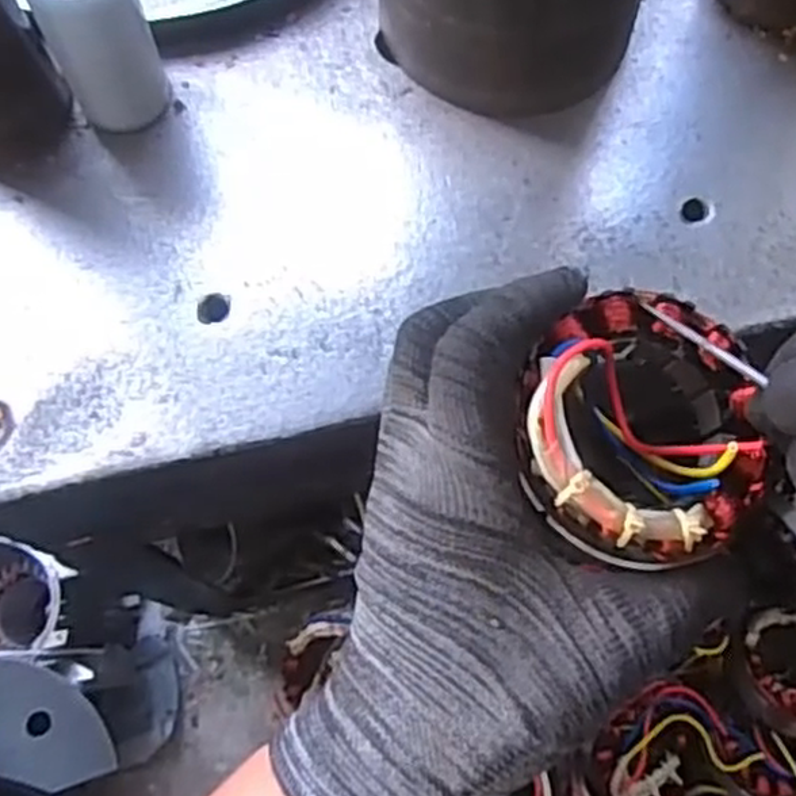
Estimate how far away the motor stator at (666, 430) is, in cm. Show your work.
Endpoints: (649, 292), (649, 571)
True size ~ 8.9 cm
Size in pixels = 571 - 292 = 279 px
Focal length ~ 900 px
Depth = focal length * true size / size in pixels = 900 * 8.9 / 279 = 28.7 cm
